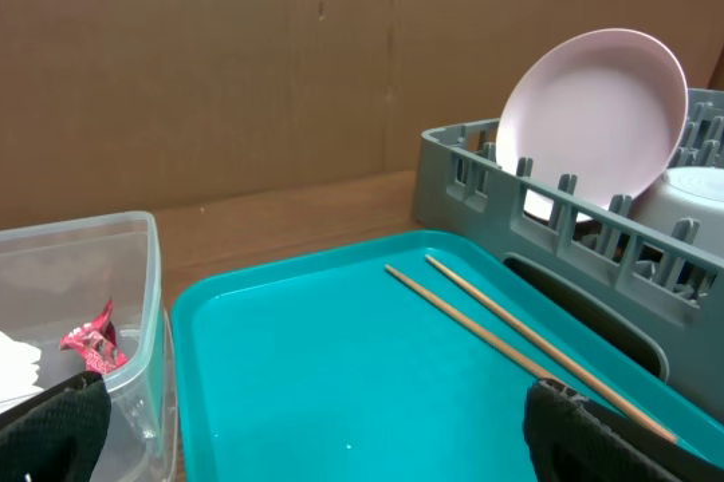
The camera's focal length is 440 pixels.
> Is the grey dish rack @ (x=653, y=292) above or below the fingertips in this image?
Above
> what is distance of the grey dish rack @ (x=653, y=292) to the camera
29.0 centimetres
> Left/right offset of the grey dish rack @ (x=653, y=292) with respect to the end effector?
Right: 22.6 centimetres
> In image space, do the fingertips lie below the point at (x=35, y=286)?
Yes
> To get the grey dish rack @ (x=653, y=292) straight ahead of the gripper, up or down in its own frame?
Down
